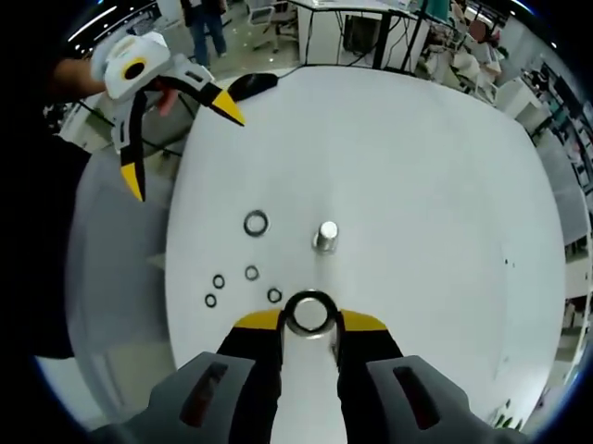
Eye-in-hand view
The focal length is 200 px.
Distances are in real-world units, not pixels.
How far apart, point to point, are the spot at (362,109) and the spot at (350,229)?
22.8 cm.
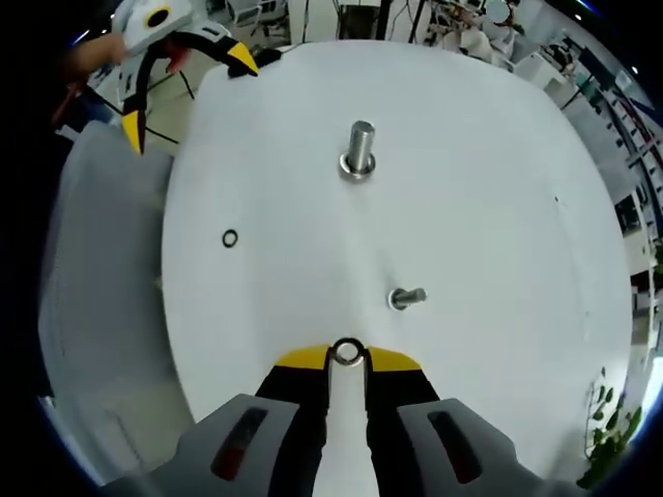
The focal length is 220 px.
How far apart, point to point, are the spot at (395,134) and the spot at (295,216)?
16.2 cm.
